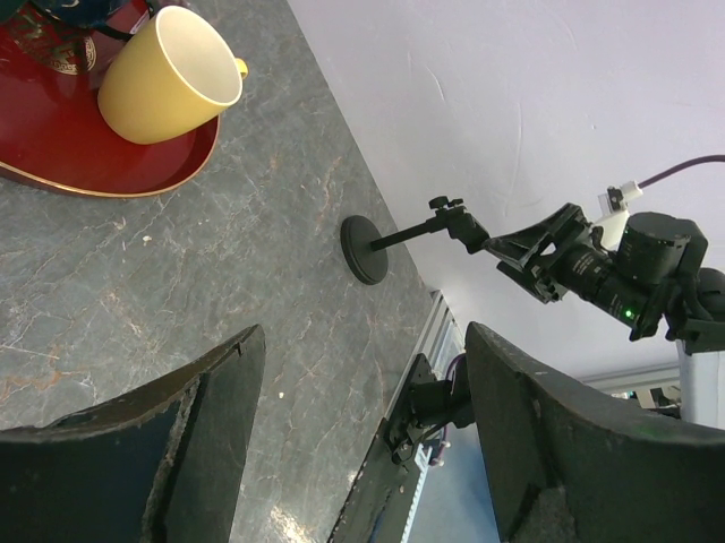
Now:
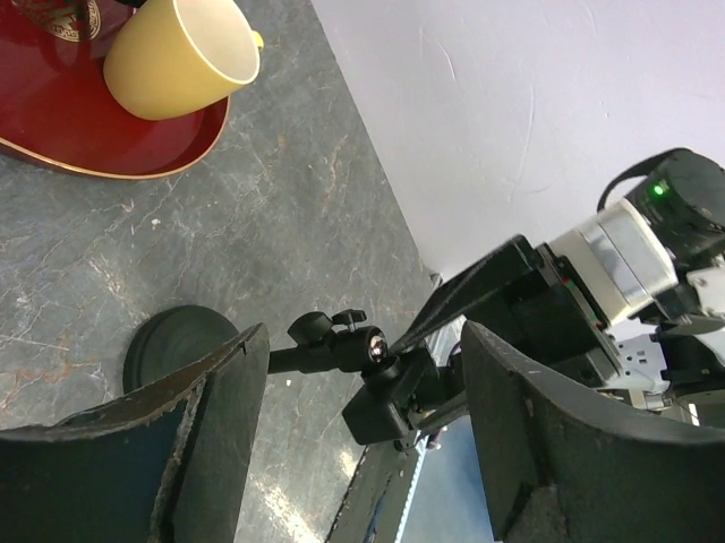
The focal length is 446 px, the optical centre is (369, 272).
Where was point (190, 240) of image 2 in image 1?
[181, 256]
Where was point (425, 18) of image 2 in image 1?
[412, 44]
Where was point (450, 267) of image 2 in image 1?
[450, 283]
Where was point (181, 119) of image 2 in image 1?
[172, 142]
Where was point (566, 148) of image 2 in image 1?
[556, 161]
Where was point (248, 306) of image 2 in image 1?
[239, 319]
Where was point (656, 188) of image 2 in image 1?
moved
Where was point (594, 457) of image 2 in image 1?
on the gripper
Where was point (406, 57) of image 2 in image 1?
[395, 81]
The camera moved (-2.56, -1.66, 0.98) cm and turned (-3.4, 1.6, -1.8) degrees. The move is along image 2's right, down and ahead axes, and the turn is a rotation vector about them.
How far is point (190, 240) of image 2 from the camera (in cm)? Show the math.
Match in image 1: (181, 256)
Lens distortion: small
Without the rotation = (181, 256) rotated by (3.4, -1.6, 1.8) degrees = (166, 223)
Disparity in x = 166 - 190 = -24 px
Pixels from centre = 166 - 369 = -203 px
Depth = (focal length · move right - pixels from centre · move ahead) / disparity = (446 · (-2.56) - (-203) · 0.98) / (-24) = (-1141.76 - (-198.94)) / (-24) = -942.82 / (-24) = 39.3 cm
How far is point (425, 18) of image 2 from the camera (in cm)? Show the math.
Match in image 1: (412, 44)
Lens distortion: small
Without the rotation = (412, 44) rotated by (3.4, -1.6, 1.8) degrees = (408, 12)
Disparity in x = 408 - 425 = -17 px
Pixels from centre = 408 - 369 = 39 px
Depth = (focal length · move right - pixels from centre · move ahead) / disparity = (446 · (-2.56) - 39 · 0.98) / (-17) = (-1141.76 - 38.22) / (-17) = -1179.98 / (-17) = 69.4 cm
